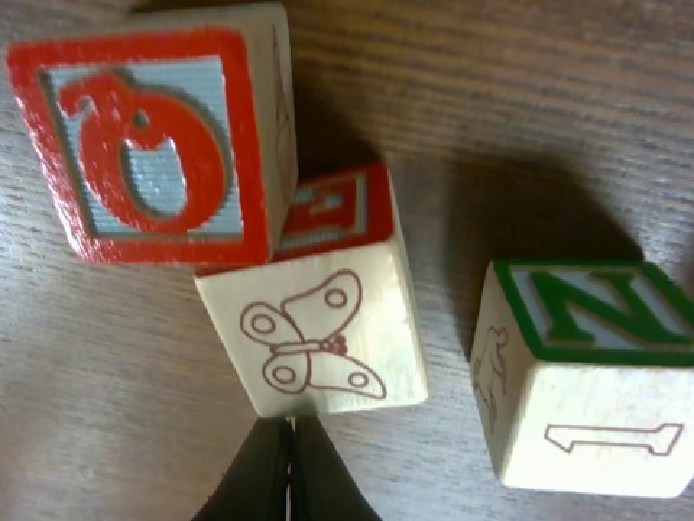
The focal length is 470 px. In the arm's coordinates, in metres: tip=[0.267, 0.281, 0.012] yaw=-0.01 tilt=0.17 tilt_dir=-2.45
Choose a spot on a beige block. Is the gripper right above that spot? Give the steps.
Beige block: pixel (603, 426)
Spot straight below the gripper: (298, 358)
Error right in the picture ~ 0.051 m
Error up in the picture ~ 0.021 m (measured in the arm's xy plane; from this camera angle, the point appears below the landing spot)
Picture right, in the arm's axes = (cos(yaw), sin(yaw)) = (cos(-0.01), sin(-0.01)) = (1.000, -0.010)
Picture up, in the arm's axes = (-sin(yaw), cos(yaw)) = (0.010, 1.000)
Move = error right * picture right + error up * picture up = 0.051 * (1.000, -0.010) + 0.021 * (0.010, 1.000) = (0.051, 0.020) m
Target = tip + move = (0.267, 0.281) + (0.051, 0.020) = (0.318, 0.301) m
Distance to move = sqrt(0.051**2 + 0.020**2) = 0.055 m
Lined up (within 0.02 m)? 0.055 >= 0.02, so no
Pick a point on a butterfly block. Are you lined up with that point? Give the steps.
Butterfly block: pixel (311, 311)
Spot straight below the gripper: (298, 358)
Error right in the picture ~ 0.006 m
Error up in the picture ~ 0.037 m
Picture right, in the arm's axes = (cos(yaw), sin(yaw)) = (cos(-0.01), sin(-0.01)) = (1.000, -0.010)
Picture up, in the arm's axes = (-sin(yaw), cos(yaw)) = (0.010, 1.000)
Move = error right * picture right + error up * picture up = 0.006 * (1.000, -0.010) + 0.037 * (0.010, 1.000) = (0.006, 0.037) m
Target = tip + move = (0.267, 0.281) + (0.006, 0.037) = (0.273, 0.318) m
Distance to move = sqrt(0.006**2 + 0.037**2) = 0.037 m
Lined up (within 0.02 m)? 0.037 >= 0.02, so no
